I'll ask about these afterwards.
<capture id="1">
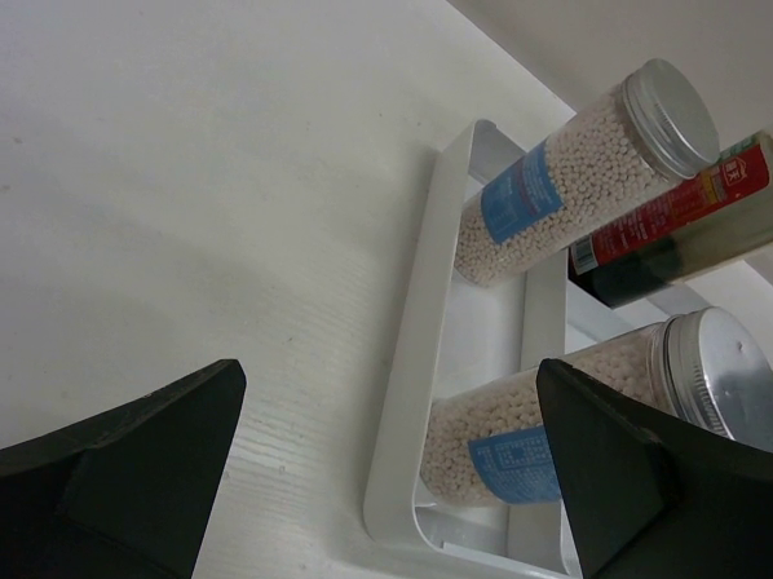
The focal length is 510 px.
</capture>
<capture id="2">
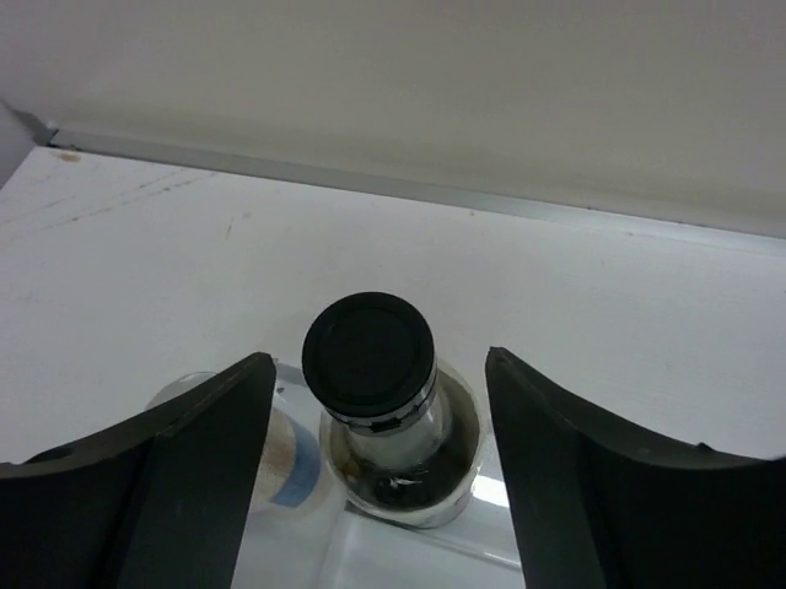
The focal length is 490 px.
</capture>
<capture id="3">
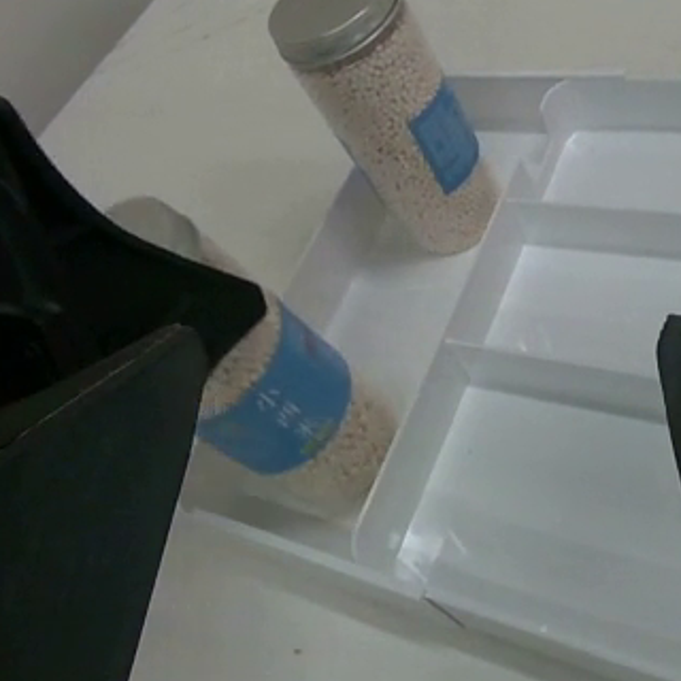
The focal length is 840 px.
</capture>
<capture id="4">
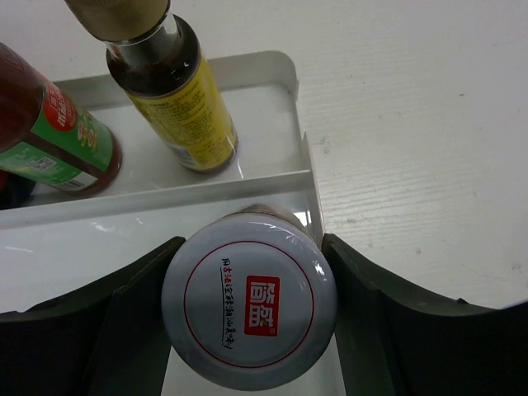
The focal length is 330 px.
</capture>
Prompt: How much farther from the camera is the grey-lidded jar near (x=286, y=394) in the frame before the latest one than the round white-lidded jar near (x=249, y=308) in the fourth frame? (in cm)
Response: 21.4 centimetres

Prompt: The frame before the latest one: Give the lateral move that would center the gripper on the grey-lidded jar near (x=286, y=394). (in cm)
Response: 5.8 centimetres left

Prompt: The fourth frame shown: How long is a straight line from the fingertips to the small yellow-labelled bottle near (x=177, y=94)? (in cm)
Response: ~7.1 centimetres

